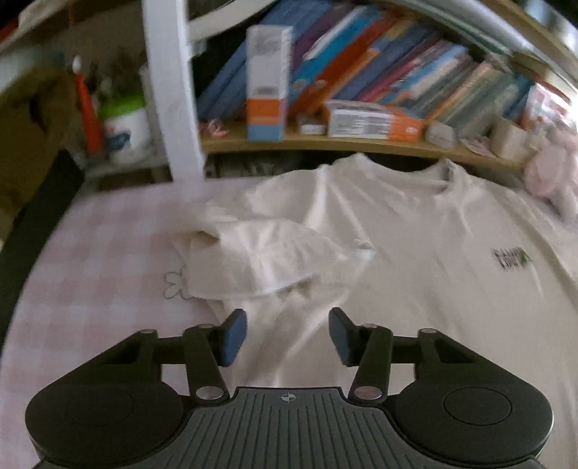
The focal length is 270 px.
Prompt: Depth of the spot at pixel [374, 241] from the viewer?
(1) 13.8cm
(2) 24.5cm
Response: 2

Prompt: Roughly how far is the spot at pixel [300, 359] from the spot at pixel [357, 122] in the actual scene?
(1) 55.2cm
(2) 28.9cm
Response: 2

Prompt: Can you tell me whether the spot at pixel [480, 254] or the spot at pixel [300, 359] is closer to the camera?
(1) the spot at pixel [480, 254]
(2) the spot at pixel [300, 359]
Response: 2

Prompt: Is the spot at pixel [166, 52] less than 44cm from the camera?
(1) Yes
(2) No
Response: 1

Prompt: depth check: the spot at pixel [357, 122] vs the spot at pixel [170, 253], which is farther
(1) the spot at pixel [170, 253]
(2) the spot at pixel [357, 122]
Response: 2

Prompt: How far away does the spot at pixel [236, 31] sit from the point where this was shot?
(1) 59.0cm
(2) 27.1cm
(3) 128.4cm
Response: 2

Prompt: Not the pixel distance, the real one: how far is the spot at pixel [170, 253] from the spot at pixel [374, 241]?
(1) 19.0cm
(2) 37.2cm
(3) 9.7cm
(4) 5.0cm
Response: 1

